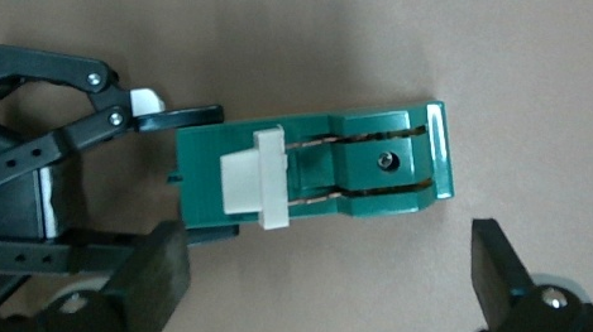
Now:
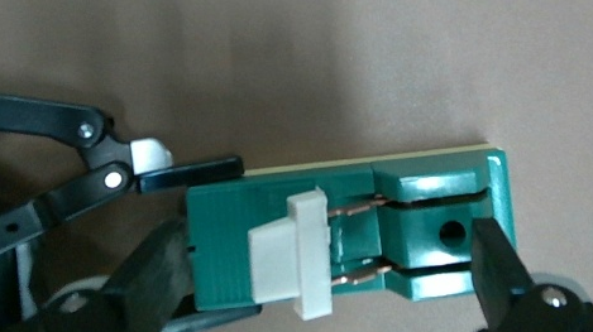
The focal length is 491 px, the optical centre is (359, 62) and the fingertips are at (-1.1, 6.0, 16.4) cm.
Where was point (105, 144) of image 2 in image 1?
[110, 91]
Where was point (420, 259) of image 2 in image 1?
[361, 183]
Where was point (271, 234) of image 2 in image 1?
[238, 158]
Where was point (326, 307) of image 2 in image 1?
[284, 220]
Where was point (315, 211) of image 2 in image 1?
[274, 141]
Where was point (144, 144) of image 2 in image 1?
[142, 93]
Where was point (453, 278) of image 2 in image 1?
[390, 200]
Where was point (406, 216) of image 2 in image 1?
[350, 148]
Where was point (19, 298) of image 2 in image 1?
[43, 209]
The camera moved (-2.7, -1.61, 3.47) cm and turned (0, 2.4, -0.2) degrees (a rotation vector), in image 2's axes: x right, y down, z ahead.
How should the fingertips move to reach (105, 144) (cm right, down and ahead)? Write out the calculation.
Match in image 1: (110, 91)
Lens distortion: small
Without the rotation = (110, 91) rotated by (0, -2.4, 0.2) degrees = (83, 91)
Disparity in y = 91 − 144 = -53 px
Pixels from centre = 91 − 62 = 29 px
Depth = (focal length × move down − pixels from centre × move ahead) / disparity = (491 × (-1.61) − 29 × 3.47) / (-53) = (-790.51 − 100.63) / (-53) = -891.14 / (-53) = 16.8 cm
Right of the camera = (x − centre x) × depth / focal length = (105 − 359) × 16.8 / 491 = -8.7 cm
Down from the camera = (y − centre y) × depth / focal length = (144 − 62) × 16.8 / 491 = 2.8 cm
Offset = (right, down, depth) − fingertips = (-8.7, 2.8, 16.8) − (-1.1, 6.0, 16.4) = (-7.6, -3.2, 0.4) cm
Would the fingertips close on that exact spot? no
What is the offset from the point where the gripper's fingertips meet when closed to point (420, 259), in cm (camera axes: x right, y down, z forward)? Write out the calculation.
Match in image 1: (361, 183)
Lens distortion: small
Without the rotation = (361, 183) rotated by (0, -2.4, 0.2) degrees = (340, 183)
Disparity in x = 340 − 420 = -80 px
Pixels from centre = 340 − 359 = -19 px
Depth = (focal length × move right − pixels from centre × move ahead) / disparity = (491 × (-2.7) − (-19) × 3.47) / (-80) = (-1325.7 − (-65.93)) / (-80) = -1259.77 / (-80) = 15.7 cm
Right of the camera = (x − centre x) × depth / focal length = (420 − 359) × 15.7 / 491 = 2.0 cm
Down from the camera = (y − centre y) × depth / focal length = (259 − 62) × 15.7 / 491 = 6.3 cm
Offset = (right, down, depth) − fingertips = (2.0, 6.3, 15.7) − (-1.1, 6.0, 16.4) = (3.1, 0.3, -0.7) cm
Would the fingertips close on that exact spot? maybe
